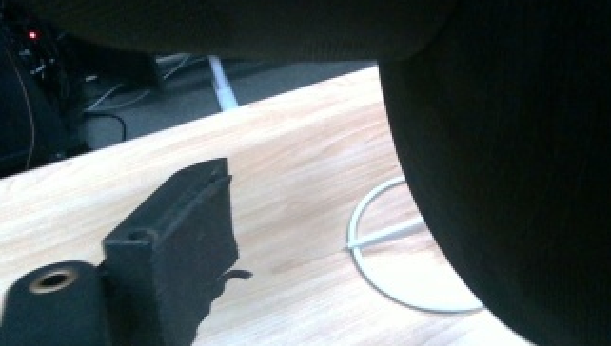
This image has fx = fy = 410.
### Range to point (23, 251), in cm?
36.7 centimeters

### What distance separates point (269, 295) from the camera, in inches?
11.7 inches

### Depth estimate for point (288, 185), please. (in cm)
38.1 centimeters

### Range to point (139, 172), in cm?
43.0 centimeters

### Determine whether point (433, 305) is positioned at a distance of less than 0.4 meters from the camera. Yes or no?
yes

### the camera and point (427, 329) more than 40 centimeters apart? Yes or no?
no

